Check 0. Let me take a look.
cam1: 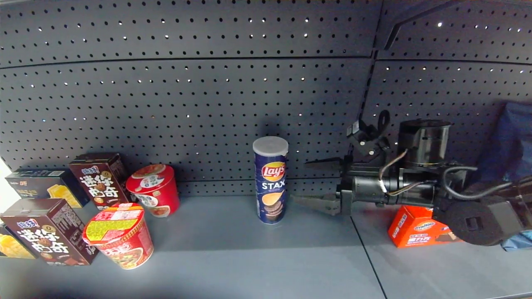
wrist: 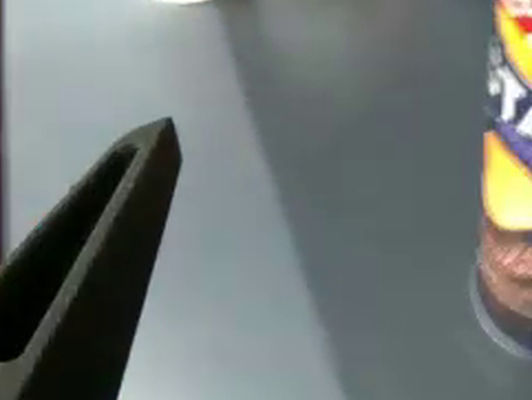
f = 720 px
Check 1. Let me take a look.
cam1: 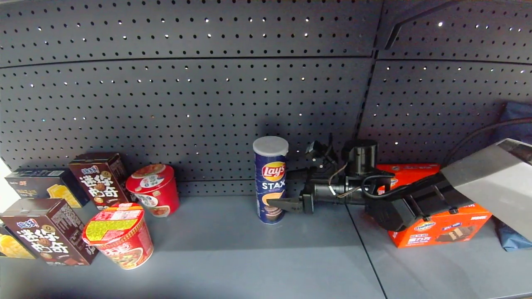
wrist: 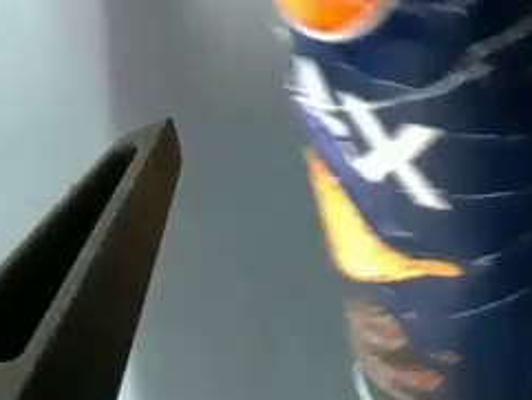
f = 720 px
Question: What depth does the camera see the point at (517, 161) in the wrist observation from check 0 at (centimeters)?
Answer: 20.3 centimeters or so.

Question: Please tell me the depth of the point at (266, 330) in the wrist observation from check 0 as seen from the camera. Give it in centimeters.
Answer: It's 31.3 centimeters away.

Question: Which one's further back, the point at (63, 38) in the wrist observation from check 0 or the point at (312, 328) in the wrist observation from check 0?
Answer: Farther: the point at (63, 38) in the wrist observation from check 0

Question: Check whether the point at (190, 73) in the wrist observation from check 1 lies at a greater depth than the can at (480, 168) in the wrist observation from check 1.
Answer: Yes

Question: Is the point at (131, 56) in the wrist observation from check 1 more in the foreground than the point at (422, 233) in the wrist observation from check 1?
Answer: No

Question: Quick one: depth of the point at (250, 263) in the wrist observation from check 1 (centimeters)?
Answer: The point at (250, 263) in the wrist observation from check 1 sits about 24.9 centimeters away.

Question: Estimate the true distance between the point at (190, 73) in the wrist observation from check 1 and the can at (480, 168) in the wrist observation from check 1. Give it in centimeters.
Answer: roughly 24.2 centimeters

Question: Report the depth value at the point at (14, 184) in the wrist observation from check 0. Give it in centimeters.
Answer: Estimated at 39.2 centimeters.

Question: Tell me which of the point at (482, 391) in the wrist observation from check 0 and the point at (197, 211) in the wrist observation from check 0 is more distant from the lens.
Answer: The point at (197, 211) in the wrist observation from check 0, by depth.

